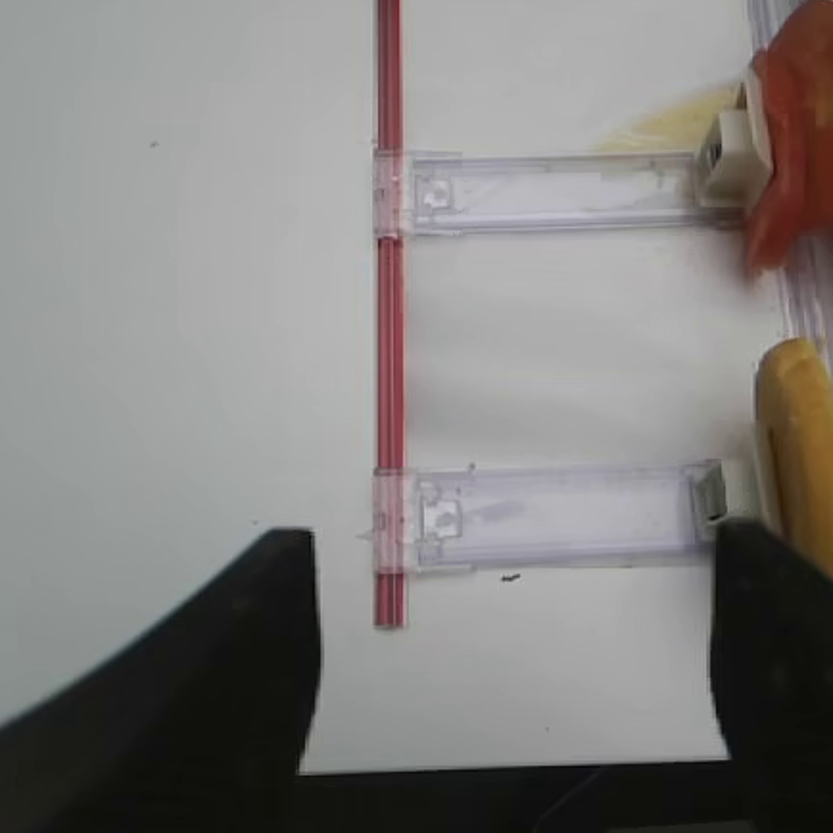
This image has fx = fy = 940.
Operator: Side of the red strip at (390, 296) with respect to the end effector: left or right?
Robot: left
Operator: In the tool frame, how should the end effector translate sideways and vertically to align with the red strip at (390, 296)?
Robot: left: 4.7 cm / down: 3.9 cm
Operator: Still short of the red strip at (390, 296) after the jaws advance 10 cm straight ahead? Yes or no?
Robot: yes
